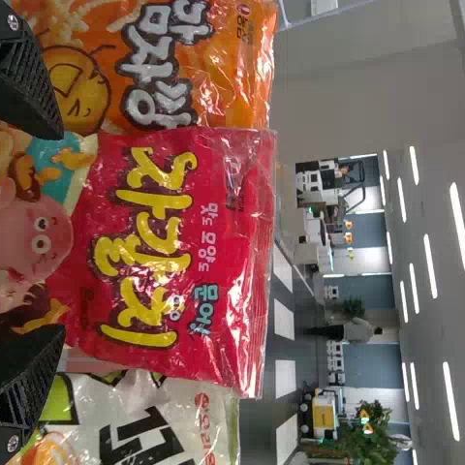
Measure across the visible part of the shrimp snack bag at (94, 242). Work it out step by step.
Physical size ≈ 13.7 cm
Edge pixels: (86, 352), (104, 133)
Apparent size = √((104 − 86)² + (352 − 133)²) = 220 px
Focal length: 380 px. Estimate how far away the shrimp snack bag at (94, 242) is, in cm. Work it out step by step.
Depth = focal length × physical size / apparent size = 380 × 13.7 / 220 = 23.7 cm
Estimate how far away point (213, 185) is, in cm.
23.5
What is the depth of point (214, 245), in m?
0.233
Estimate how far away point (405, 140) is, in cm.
197.8
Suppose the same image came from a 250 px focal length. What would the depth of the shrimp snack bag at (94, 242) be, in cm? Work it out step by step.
Depth = focal length × physical size / apparent size = 250 × 13.7 / 220 = 15.6 cm
